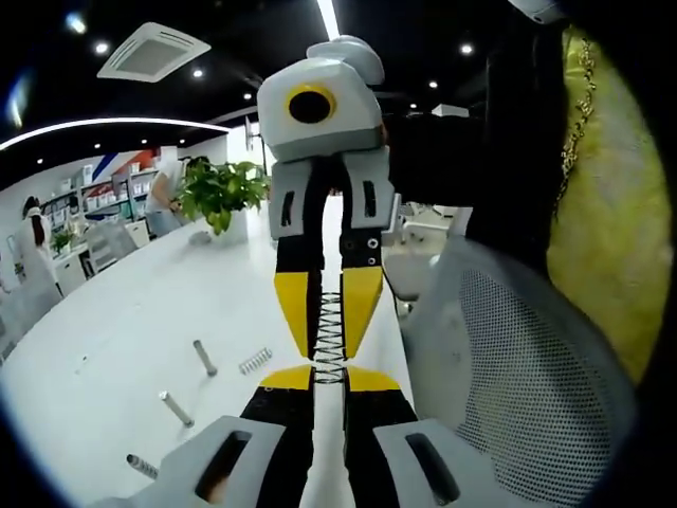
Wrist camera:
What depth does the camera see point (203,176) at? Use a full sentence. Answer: The picture puts point (203,176) at a depth of 24.6 inches.
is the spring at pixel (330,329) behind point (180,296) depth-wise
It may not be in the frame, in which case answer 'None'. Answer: No
